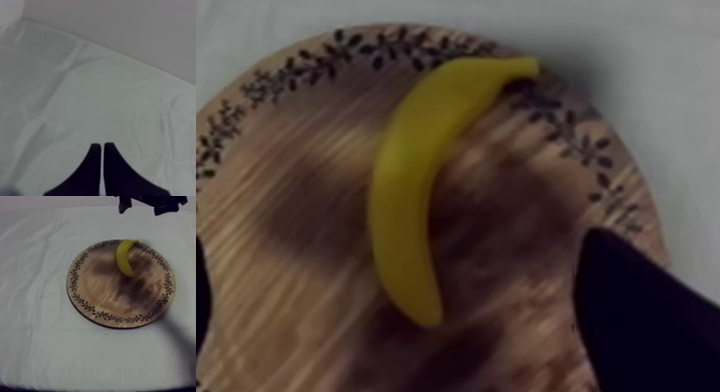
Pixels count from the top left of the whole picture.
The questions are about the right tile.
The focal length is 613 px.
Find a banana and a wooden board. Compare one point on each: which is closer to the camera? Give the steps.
Banana: pixel (422, 182), depth ≈ 29.9 cm
Wooden board: pixel (271, 231), depth ≈ 33.8 cm
Compare the depths: 29.9 < 33.8
Answer: banana
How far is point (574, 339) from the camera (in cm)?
30.5
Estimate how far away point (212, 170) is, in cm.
34.1
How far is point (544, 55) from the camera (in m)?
0.34
